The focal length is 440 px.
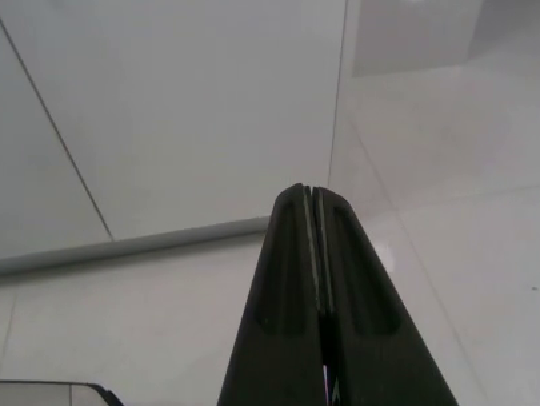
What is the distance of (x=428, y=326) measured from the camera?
749mm

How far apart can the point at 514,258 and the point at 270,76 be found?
61.7 cm

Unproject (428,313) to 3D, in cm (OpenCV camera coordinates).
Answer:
(28.3, 19.8, 76.6)

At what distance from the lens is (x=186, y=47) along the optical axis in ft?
1.686

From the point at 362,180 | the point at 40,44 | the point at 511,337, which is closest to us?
the point at 40,44

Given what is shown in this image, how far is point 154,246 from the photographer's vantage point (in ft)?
2.815

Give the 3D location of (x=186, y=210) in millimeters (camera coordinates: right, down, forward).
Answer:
(-139, 14, 720)

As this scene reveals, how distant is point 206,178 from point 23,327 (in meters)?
0.433

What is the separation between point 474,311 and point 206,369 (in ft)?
1.581

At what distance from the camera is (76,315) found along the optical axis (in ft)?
2.541

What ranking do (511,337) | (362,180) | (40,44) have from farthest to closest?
(362,180) → (511,337) → (40,44)

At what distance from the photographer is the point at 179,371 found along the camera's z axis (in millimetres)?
707

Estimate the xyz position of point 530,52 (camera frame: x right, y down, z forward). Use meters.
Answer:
(0.792, -0.457, 1.316)

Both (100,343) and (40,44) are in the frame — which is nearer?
(40,44)

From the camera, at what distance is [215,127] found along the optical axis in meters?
0.606

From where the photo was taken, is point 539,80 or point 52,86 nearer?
point 52,86

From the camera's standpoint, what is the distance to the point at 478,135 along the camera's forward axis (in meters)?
1.070

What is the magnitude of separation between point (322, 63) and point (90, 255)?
1.876 ft

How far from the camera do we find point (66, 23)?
471 millimetres

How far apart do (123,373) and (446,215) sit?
2.266 ft

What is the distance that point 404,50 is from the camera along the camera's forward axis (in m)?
1.201

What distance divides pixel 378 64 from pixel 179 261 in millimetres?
784

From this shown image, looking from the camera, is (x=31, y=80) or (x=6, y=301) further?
(x=6, y=301)
